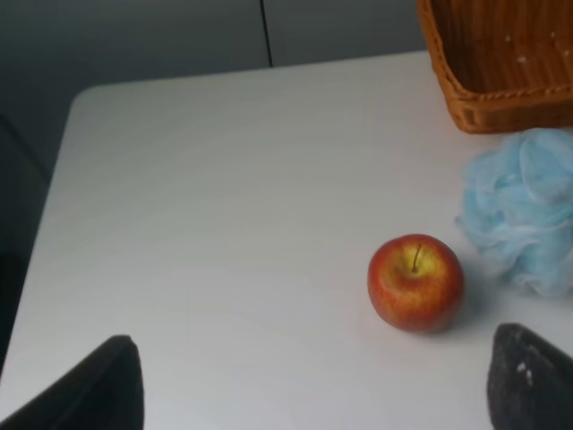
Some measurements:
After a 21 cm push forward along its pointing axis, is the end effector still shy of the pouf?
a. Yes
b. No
a
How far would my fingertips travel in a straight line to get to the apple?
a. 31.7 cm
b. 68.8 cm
a
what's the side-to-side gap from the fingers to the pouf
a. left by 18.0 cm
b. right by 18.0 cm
b
